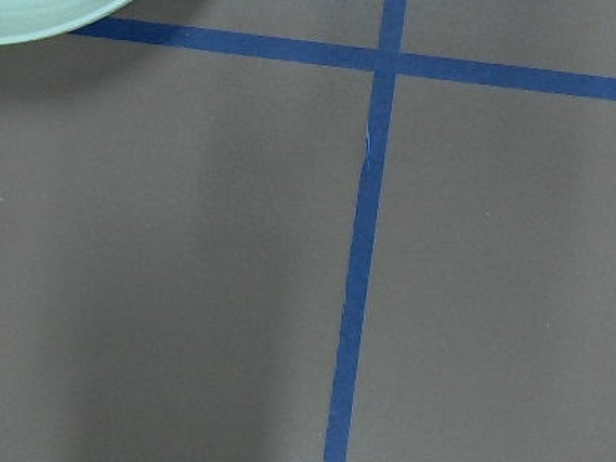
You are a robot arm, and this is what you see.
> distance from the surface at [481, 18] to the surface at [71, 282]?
~222 mm
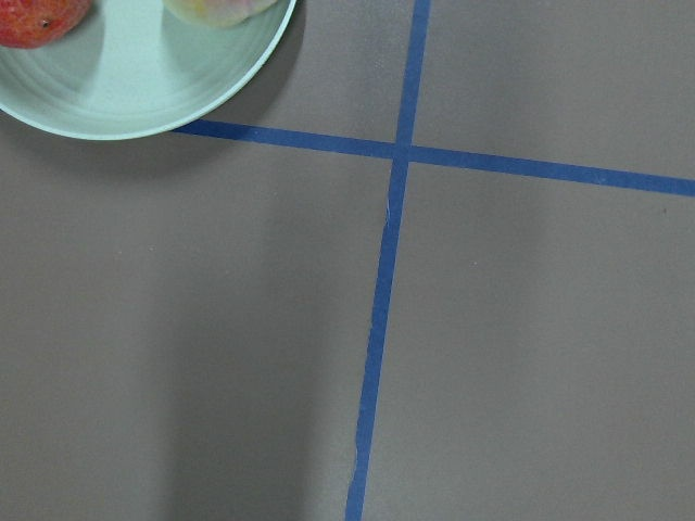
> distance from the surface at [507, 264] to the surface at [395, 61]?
~145 mm
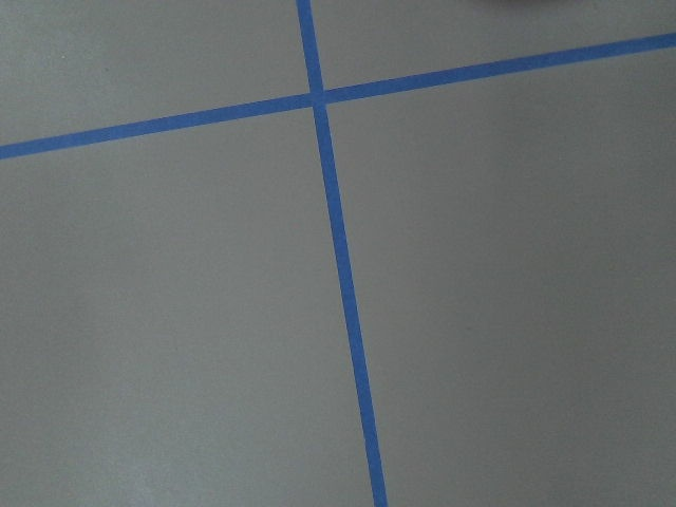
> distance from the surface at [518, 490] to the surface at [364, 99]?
~315 mm
